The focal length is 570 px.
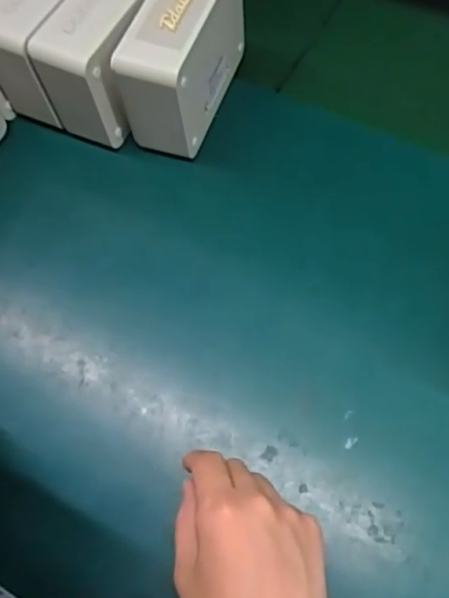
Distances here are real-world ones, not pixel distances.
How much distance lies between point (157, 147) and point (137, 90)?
0.07 meters

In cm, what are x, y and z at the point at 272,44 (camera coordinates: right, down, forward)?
(5.0, -26.2, 57.2)

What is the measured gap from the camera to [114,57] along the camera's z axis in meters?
0.41

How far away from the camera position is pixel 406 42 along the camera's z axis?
545 millimetres

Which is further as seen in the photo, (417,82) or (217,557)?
(417,82)

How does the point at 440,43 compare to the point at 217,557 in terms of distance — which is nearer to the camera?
the point at 217,557

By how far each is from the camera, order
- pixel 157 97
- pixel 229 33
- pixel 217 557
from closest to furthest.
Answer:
pixel 217 557 → pixel 157 97 → pixel 229 33

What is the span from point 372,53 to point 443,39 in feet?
0.23

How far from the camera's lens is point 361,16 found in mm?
566

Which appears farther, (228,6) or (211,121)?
(211,121)

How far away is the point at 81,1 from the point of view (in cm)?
43.5

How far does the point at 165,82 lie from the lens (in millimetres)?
408

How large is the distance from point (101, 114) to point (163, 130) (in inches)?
2.04

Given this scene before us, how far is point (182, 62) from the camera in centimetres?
41.0

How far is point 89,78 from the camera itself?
0.43m

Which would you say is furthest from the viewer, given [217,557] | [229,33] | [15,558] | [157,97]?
[229,33]

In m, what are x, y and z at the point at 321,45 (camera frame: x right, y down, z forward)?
(0.096, -0.252, 0.551)

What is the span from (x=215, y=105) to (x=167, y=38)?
0.315 ft

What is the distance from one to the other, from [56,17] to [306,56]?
0.24 meters

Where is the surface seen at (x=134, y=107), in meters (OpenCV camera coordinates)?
(-0.073, -0.155, 0.457)

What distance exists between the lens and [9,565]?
38.3cm

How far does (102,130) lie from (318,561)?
1.211 ft

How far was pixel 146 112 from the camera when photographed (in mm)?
455
